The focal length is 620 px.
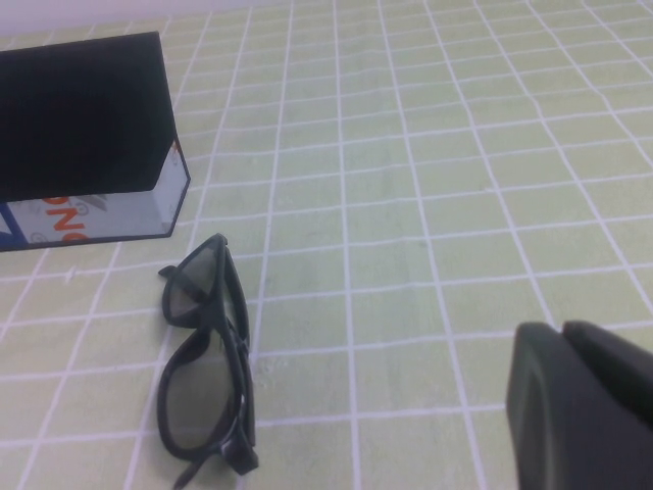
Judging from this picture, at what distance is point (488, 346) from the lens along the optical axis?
1.032 ft

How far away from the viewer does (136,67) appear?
42.1 cm

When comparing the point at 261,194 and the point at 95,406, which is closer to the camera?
the point at 95,406

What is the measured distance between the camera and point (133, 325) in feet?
1.182

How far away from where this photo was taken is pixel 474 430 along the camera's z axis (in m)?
0.278

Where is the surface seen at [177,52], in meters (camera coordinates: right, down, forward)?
(-0.165, -0.230, 0.696)

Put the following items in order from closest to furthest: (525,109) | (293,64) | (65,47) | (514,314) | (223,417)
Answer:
(223,417) → (514,314) → (65,47) → (525,109) → (293,64)

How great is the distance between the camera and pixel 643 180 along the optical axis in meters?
0.403

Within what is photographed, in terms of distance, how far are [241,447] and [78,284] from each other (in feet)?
0.612

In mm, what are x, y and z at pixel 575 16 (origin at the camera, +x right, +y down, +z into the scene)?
(249, -240, 620)

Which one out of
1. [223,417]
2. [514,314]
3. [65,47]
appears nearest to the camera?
[223,417]

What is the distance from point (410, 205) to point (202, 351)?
0.172 metres

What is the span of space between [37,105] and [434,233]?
27.7 cm

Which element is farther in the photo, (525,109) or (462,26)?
(462,26)

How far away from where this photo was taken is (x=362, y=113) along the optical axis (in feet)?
1.729

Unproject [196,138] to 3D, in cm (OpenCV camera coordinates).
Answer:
(-11.0, -10.3, 53.5)

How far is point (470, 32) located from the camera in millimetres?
627

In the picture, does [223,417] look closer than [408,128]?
Yes

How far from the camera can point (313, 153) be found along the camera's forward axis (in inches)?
19.19

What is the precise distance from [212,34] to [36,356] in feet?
1.616

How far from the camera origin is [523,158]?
1.447 feet

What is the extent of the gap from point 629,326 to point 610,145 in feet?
0.576

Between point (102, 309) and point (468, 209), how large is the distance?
0.780 feet
